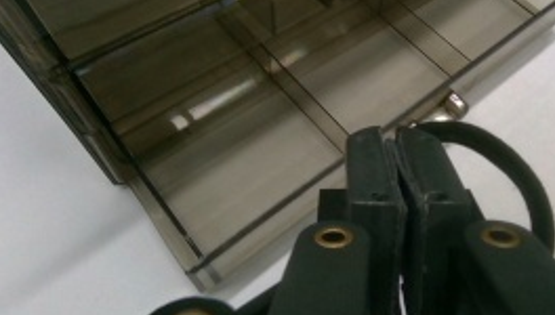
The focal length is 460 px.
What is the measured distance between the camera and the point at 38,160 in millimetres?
208

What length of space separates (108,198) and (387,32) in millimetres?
156

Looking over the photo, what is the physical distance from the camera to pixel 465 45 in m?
0.230

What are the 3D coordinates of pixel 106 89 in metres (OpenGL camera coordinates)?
(-0.055, 0.022, -0.156)

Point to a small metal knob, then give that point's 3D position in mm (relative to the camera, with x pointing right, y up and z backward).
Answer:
[457,103], at (78, 23, -188)

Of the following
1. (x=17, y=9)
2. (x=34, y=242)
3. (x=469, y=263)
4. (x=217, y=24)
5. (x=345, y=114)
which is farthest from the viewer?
(x=345, y=114)

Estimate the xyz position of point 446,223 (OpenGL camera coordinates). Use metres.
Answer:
(0.028, -0.011, -0.073)

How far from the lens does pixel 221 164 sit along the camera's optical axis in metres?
0.202

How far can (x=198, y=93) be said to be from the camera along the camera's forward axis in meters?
0.192

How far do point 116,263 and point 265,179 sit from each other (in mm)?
65

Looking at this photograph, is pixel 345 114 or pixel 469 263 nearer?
pixel 469 263

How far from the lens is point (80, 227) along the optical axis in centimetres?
19.3

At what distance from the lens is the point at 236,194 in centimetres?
19.5

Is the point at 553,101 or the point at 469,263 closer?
the point at 469,263

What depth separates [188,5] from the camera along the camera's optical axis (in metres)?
0.150

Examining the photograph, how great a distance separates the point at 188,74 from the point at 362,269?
129 mm

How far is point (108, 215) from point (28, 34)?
0.088 m

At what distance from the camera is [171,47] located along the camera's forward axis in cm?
15.9
